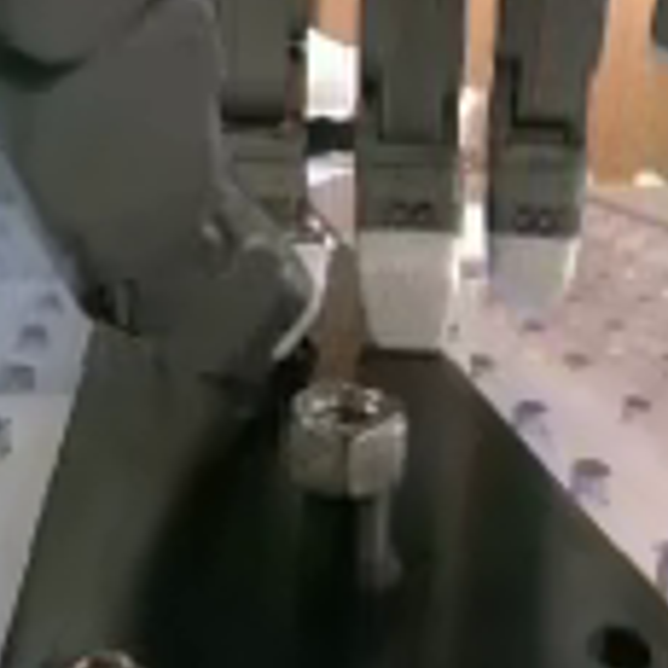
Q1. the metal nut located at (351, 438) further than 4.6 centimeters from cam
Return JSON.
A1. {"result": true}

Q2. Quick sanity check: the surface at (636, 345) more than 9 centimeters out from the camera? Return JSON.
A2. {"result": true}

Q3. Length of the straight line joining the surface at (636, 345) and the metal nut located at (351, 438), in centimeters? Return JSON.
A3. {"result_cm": 14.0}

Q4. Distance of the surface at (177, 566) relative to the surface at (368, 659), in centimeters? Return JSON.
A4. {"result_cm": 2.4}

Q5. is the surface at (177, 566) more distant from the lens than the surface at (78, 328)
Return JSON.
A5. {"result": false}

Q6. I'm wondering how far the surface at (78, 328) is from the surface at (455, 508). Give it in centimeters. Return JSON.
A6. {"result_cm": 11.6}

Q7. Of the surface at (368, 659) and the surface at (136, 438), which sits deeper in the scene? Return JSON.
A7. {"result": "surface at (136, 438)"}

